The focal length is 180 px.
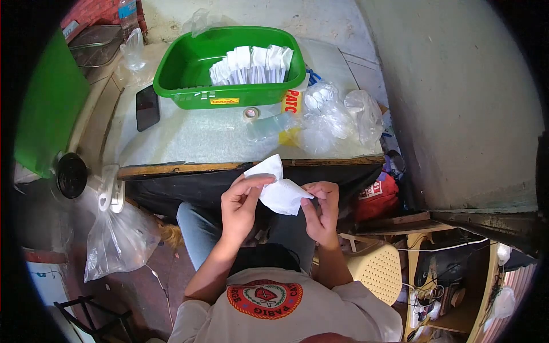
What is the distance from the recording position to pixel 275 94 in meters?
0.444

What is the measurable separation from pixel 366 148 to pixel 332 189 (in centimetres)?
29.6

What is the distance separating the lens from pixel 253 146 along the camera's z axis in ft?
1.412

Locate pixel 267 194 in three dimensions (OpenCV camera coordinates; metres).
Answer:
(-0.025, 0.031, 0.291)

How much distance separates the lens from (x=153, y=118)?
0.396 metres

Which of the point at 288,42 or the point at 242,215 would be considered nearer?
the point at 242,215

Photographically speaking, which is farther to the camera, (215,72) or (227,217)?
(215,72)

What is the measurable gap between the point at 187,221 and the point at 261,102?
49.2cm

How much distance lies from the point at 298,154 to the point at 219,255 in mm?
300

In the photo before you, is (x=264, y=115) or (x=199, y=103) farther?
(x=264, y=115)

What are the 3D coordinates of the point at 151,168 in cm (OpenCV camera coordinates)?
(-33.3, -1.8, 35.4)

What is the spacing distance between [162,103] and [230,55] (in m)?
0.252

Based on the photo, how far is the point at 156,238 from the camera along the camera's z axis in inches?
22.90

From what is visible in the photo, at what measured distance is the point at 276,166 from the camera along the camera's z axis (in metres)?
0.287

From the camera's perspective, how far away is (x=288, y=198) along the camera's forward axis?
28.7cm

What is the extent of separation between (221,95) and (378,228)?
46.48 inches

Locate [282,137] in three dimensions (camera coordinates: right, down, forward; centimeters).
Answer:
(0.2, -9.8, 44.8)

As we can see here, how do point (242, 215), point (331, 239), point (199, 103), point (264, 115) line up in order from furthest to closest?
1. point (264, 115)
2. point (199, 103)
3. point (331, 239)
4. point (242, 215)

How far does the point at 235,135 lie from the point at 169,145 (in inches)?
7.23

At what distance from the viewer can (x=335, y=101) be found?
0.476 metres

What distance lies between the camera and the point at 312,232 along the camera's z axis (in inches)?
11.04

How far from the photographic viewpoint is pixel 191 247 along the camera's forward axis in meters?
0.534

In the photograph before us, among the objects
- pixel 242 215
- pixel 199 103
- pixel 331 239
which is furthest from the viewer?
pixel 199 103
